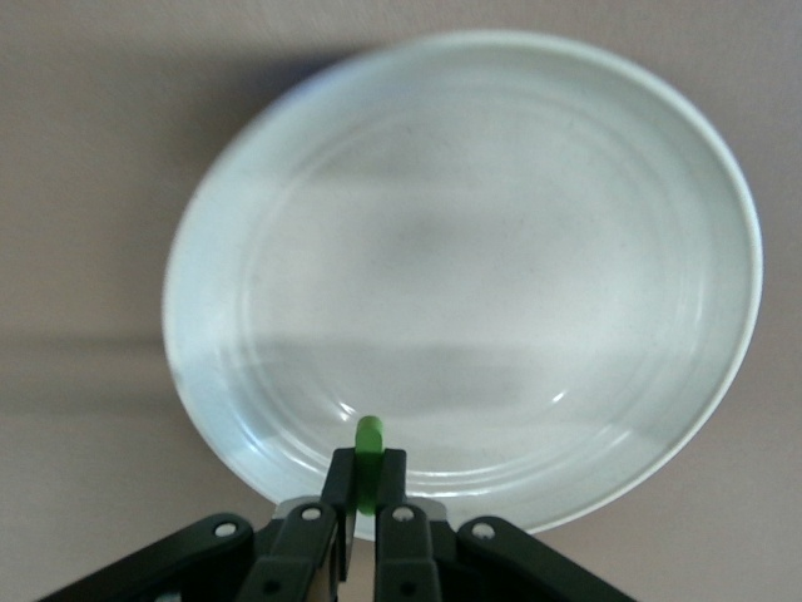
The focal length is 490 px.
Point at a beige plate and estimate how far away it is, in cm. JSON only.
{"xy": [501, 251], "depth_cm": 16.9}
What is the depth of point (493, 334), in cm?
18.5
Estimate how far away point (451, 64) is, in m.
0.130
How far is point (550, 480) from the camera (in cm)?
20.9
